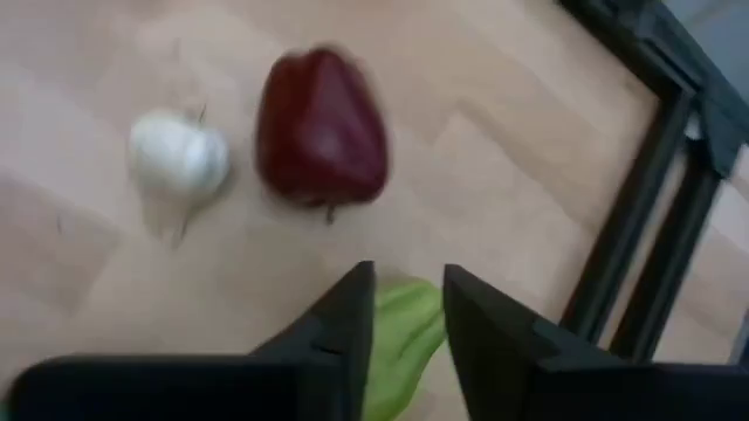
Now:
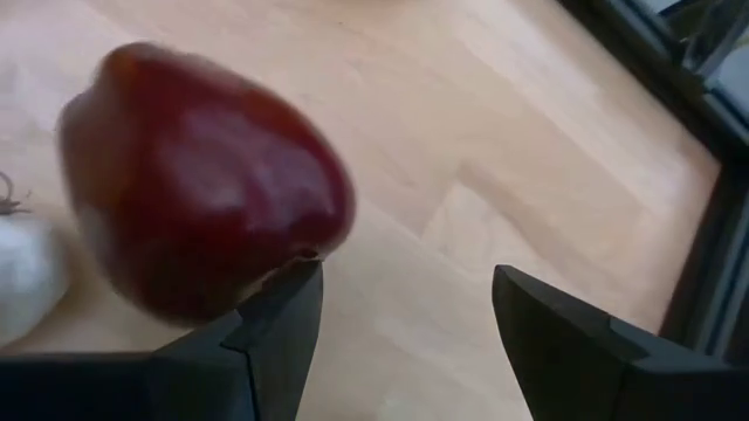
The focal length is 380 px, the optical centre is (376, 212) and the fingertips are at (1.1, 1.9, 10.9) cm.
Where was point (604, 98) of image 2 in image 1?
[564, 49]
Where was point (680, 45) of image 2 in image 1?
[618, 4]
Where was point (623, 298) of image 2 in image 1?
[581, 197]
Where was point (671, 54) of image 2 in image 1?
[612, 12]
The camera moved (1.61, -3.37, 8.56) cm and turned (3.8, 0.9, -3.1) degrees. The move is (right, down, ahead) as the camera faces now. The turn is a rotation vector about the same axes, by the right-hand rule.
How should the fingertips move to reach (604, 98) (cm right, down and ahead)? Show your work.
Same point in image 1: (564, 49)
Lens distortion: small
With the camera's turn undone = (564, 49) rotated by (-3.8, -0.9, 3.1) degrees = (560, 89)
Shift in x = 560 - 604 = -44 px
Pixels from centre = 560 - 376 = 184 px
Depth = (focal length · move right - pixels from centre · move ahead) / shift = (380 · 1.61 - 184 · 8.56) / (-44) = (611.8 - 1575.04) / (-44) = -963.24 / (-44) = 21.9 cm
Right of the camera = (x - centre x) · depth / focal length = (604 - 376) · 21.9 / 380 = 13.1 cm
Down from the camera = (y - centre y) · depth / focal length = (98 - 212) · 21.9 / 380 = -6.6 cm
From the fingertips = (right, down, depth) - fingertips = (13.1, -6.6, 21.9) - (1.1, 1.9, 10.9) = (12.0, -8.5, 11.0) cm
Between the fingers? no
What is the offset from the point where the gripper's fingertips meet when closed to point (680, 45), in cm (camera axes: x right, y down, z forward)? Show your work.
Same point in image 1: (618, 4)
Lens distortion: small
With the camera's turn undone = (618, 4) rotated by (-3.8, -0.9, 3.1) degrees = (612, 50)
Shift in x = 612 - 680 = -68 px
Pixels from centre = 612 - 376 = 236 px
Depth = (focal length · move right - pixels from centre · move ahead) / shift = (380 · 1.61 - 236 · 8.56) / (-68) = (611.8 - 2020.16) / (-68) = -1408.36 / (-68) = 20.7 cm
Right of the camera ≈ 16.8 cm
Down from the camera ≈ -9.2 cm
From the fingertips = (right, down, depth) - fingertips = (16.8, -9.2, 20.7) - (1.1, 1.9, 10.9) = (15.7, -11.1, 9.8) cm
Between the fingers? no
